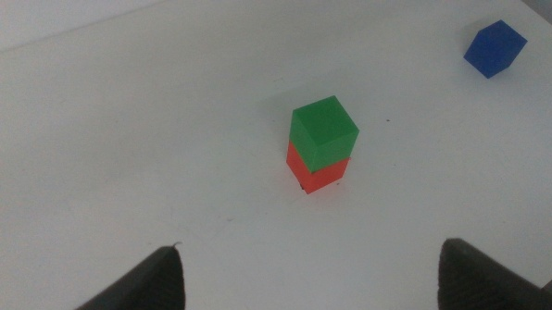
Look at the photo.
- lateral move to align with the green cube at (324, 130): 2.4 centimeters right.
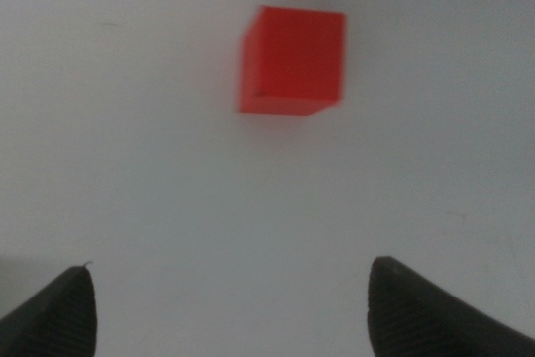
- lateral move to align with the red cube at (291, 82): 3.4 centimeters right.
